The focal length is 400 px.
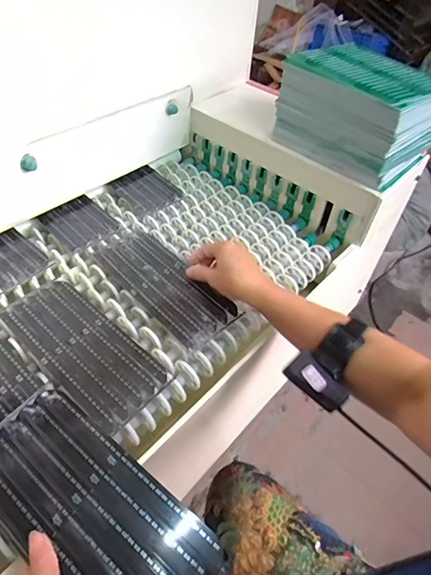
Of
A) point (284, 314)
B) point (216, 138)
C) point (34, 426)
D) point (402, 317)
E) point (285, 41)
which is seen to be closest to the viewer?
point (34, 426)

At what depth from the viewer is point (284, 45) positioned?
2432mm

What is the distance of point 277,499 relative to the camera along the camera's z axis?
0.686 meters

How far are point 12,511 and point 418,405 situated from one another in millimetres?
392

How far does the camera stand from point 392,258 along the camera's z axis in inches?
80.93

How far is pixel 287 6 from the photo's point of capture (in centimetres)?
234.3

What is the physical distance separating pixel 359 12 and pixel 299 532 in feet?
7.970

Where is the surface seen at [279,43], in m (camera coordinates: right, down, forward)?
(0.407, -1.543, 2.475)

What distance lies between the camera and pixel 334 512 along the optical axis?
4.310 ft

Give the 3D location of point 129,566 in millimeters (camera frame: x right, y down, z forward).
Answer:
(-67, 216, 327)

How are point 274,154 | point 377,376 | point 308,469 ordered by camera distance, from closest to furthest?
point 377,376 → point 274,154 → point 308,469

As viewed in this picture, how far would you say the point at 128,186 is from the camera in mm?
744

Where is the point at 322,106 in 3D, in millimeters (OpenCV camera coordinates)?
(163, -277, 606)

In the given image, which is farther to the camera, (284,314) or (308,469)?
(308,469)

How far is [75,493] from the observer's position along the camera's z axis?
35.6 cm

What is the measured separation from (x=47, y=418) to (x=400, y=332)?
1727 mm

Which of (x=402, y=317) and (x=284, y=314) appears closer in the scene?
(x=284, y=314)

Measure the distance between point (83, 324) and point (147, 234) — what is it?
7.76 inches

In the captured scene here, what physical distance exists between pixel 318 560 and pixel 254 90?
0.837 metres

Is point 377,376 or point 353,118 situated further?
point 353,118

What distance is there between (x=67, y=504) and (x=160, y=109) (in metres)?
0.644

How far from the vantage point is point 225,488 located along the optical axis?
77.7cm

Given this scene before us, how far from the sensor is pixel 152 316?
0.548m
